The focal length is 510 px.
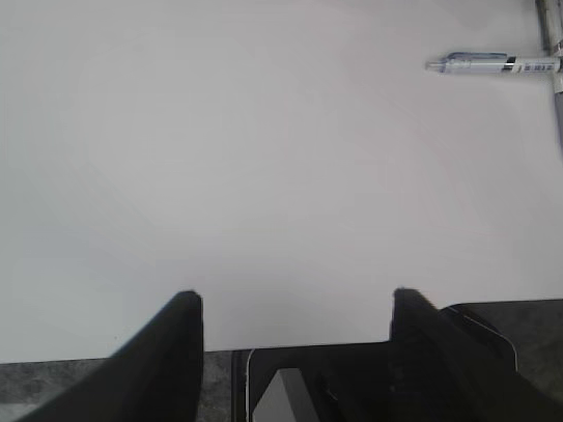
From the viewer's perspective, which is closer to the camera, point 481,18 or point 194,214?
point 194,214

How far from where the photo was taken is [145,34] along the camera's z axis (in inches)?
13.52

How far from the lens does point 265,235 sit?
1.149ft

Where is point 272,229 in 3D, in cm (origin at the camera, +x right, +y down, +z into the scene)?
(-0.6, 1.3, 35.1)

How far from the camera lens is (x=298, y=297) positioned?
1.156 ft

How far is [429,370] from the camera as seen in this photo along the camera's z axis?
0.093 metres

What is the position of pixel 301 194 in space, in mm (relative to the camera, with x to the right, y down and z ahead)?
(14, -12, 354)

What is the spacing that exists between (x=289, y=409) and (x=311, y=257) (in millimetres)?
584

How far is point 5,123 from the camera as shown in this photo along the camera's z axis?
1.087ft

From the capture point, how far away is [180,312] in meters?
0.105

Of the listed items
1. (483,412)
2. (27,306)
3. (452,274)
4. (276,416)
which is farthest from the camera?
(276,416)

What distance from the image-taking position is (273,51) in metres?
0.355

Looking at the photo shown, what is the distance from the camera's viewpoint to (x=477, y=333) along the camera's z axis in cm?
106.0

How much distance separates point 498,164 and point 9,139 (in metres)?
0.337

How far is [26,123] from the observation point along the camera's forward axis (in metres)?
0.333

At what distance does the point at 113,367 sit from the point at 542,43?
40.6cm

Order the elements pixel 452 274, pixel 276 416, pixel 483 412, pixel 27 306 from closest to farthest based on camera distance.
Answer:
pixel 483 412 → pixel 27 306 → pixel 452 274 → pixel 276 416

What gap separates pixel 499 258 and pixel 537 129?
4.02 inches

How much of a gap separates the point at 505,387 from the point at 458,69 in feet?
1.085

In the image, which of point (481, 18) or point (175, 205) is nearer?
point (175, 205)

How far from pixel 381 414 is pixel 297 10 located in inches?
23.46

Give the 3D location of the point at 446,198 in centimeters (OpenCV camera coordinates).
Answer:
(12.0, -0.9, 36.9)

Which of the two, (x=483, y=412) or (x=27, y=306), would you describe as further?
(x=27, y=306)
